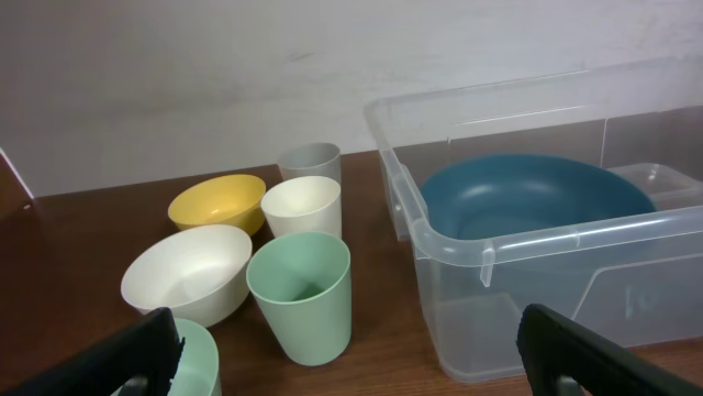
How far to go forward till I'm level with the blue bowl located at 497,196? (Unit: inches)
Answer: about 11.9 inches
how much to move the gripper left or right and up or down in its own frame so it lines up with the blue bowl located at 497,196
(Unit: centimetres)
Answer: 16.6 centimetres to the right, then 10.7 centimetres down
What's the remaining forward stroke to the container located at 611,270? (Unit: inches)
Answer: about 3.3 inches
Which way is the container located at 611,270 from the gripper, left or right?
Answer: right
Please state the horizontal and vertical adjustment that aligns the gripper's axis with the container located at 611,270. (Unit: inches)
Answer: 5.5 inches to the right, then 1.8 inches down
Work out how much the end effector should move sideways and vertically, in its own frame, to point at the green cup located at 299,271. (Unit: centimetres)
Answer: 4.4 centimetres to the left, then 11.1 centimetres down
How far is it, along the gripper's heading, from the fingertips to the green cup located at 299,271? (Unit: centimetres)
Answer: about 16.8 centimetres
